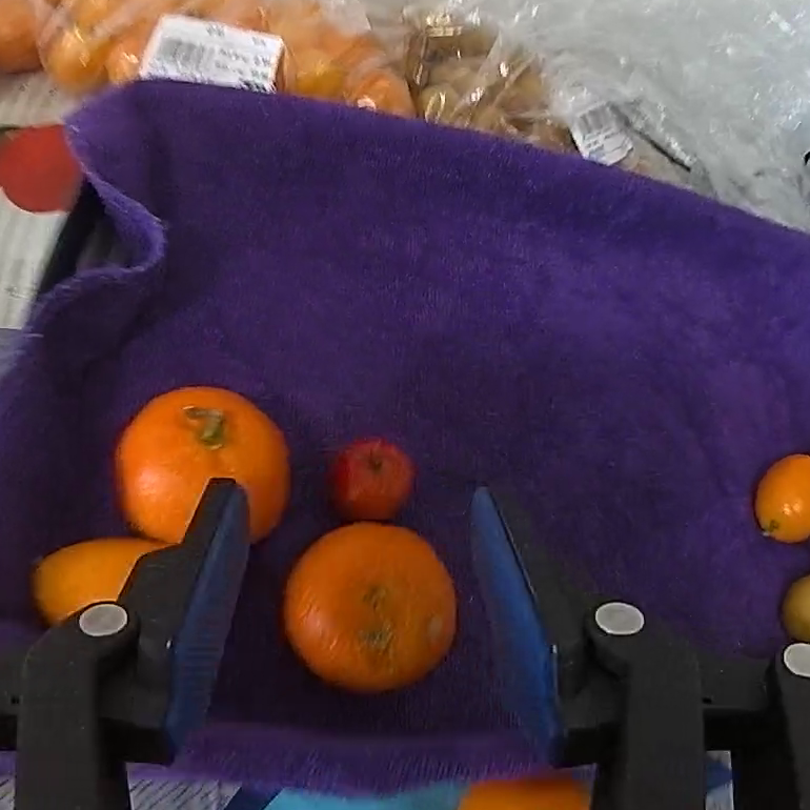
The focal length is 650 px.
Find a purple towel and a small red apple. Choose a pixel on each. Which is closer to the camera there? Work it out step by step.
Purple towel: pixel (601, 344), depth ~ 23.2 cm
Small red apple: pixel (372, 477), depth ~ 16.3 cm
Compare the depths: 16.3 < 23.2
Closer to the camera: small red apple
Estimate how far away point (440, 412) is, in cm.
19.9
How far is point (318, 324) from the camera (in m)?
0.208
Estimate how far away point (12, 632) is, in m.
0.109
